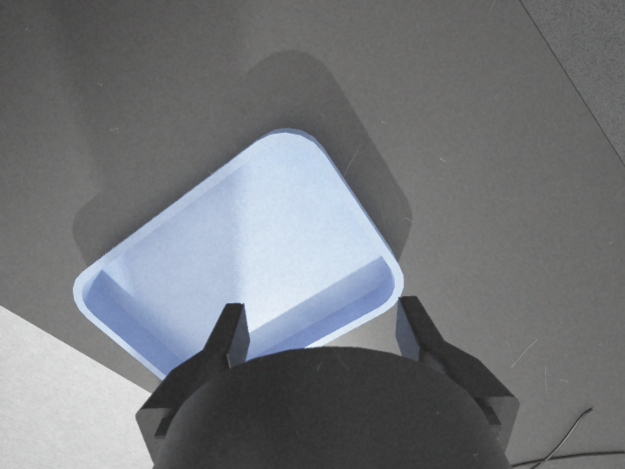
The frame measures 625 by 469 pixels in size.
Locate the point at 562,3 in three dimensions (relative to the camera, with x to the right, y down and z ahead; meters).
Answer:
(0.342, -0.314, 0.450)

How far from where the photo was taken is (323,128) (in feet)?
0.874

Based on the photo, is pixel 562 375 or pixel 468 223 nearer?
pixel 468 223

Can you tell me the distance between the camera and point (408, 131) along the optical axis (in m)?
0.268

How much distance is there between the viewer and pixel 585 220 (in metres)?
0.300

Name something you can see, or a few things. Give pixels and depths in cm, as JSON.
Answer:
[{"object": "tray", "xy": [248, 256], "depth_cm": 31.1}]

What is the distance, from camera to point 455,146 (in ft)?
0.895

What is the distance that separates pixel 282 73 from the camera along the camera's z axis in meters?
0.250

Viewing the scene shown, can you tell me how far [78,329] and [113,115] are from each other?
0.232 metres

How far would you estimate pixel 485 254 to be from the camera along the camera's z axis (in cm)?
31.4

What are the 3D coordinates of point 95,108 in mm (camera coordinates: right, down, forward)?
(-172, -99, 260)

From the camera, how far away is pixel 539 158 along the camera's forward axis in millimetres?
277

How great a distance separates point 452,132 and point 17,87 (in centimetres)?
34.3

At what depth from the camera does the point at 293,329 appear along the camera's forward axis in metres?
0.346

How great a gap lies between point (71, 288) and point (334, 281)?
10.31 inches

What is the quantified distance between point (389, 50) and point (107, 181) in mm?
254

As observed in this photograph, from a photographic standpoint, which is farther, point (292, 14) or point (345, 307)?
point (345, 307)

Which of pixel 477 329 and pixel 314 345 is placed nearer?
pixel 314 345
